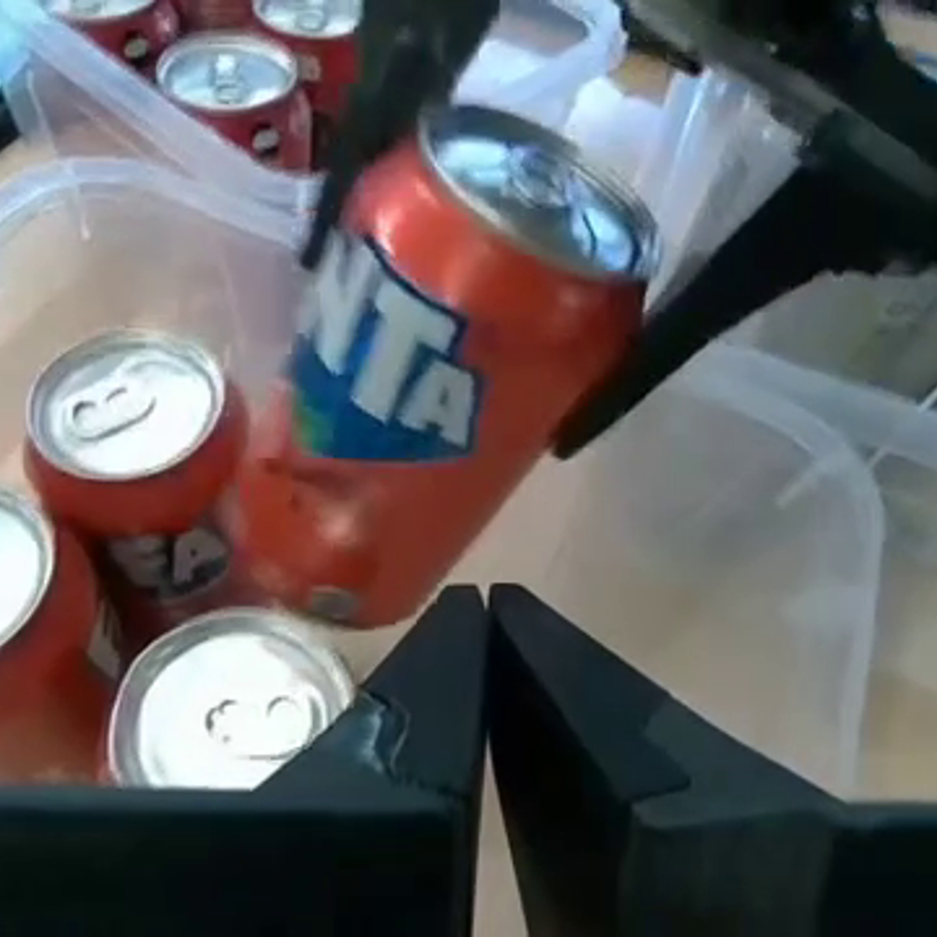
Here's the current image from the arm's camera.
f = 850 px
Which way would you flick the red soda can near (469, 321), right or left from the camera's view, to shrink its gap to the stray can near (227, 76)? left
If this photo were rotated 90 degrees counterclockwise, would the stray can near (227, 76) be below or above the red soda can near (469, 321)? below
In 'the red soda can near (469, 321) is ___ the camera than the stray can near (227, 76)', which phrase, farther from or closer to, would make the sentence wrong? farther from
